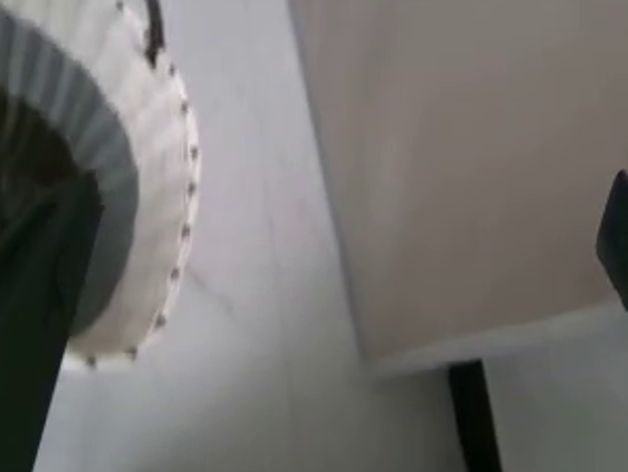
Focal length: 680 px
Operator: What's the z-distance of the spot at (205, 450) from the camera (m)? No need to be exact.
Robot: The camera is 1.03m from the spot at (205, 450).
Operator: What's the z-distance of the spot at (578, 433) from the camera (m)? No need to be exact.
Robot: The camera is 1.10m from the spot at (578, 433).
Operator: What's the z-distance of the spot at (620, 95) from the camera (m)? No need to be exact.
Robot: The camera is 0.88m from the spot at (620, 95).
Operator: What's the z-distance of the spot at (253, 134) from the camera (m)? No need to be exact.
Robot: The camera is 1.24m from the spot at (253, 134).
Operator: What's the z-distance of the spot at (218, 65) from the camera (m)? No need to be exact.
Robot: The camera is 1.24m from the spot at (218, 65).
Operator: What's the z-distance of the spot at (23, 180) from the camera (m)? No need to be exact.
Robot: The camera is 0.92m from the spot at (23, 180).
